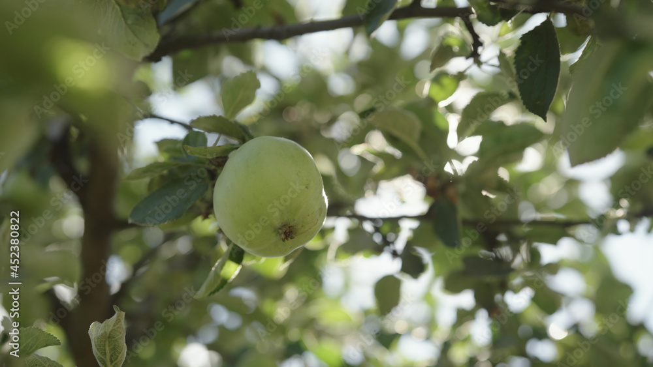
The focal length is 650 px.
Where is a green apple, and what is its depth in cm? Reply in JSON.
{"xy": [270, 197], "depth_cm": 36.6}
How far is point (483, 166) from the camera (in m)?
0.535
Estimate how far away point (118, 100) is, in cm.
19.5
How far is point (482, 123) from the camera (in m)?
0.527
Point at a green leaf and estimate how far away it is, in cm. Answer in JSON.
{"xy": [538, 68], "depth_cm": 39.3}
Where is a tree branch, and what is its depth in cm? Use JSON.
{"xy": [292, 29], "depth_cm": 44.8}
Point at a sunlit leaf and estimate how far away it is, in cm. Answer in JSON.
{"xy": [168, 201], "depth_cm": 41.1}
